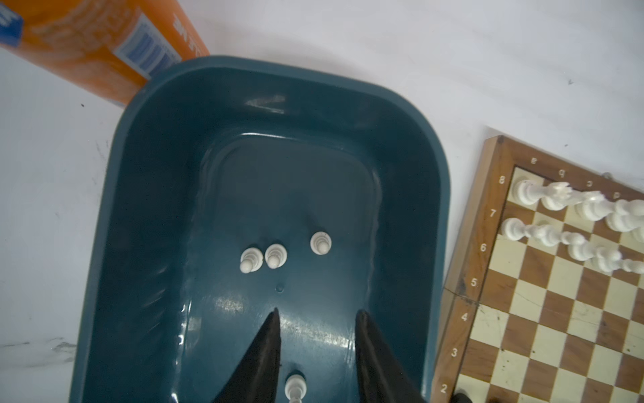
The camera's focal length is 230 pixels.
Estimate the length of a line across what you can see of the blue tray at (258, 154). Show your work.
Real span ~ 16.5 cm
Edge pixels: (97, 224), (443, 257)
Apparent span = sqrt((443 - 97)**2 + (257 - 224)**2) = 348 px
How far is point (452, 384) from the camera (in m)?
0.166
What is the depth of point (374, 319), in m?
0.168
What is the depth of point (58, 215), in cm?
16.0
